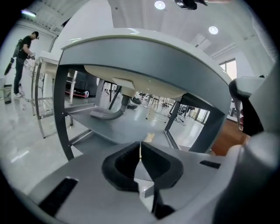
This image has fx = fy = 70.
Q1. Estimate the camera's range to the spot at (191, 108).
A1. ~477.9 centimetres

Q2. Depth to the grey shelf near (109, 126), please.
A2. ~32.9 centimetres

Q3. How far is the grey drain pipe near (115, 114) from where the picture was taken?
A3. ~33.7 centimetres

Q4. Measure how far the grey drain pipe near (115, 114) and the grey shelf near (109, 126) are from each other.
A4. ~7.2 centimetres

